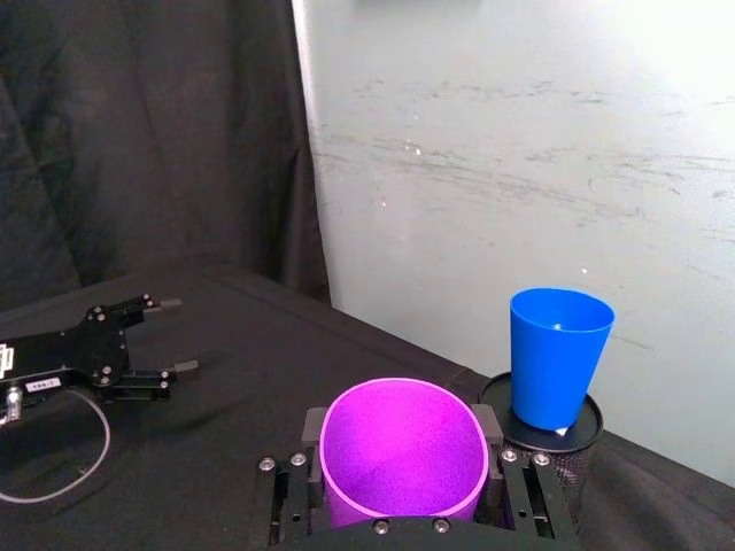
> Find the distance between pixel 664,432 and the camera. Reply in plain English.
Approximately 660 mm.
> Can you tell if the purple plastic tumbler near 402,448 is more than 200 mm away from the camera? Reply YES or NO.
NO.
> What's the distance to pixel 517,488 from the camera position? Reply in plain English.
Roughly 130 mm.
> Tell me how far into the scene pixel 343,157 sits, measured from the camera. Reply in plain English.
Depth: 959 mm.
